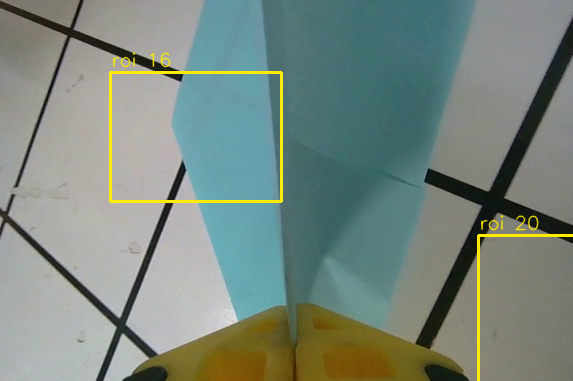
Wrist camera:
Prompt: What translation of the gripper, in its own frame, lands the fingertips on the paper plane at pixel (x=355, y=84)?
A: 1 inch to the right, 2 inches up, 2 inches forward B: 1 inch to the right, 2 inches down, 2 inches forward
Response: A

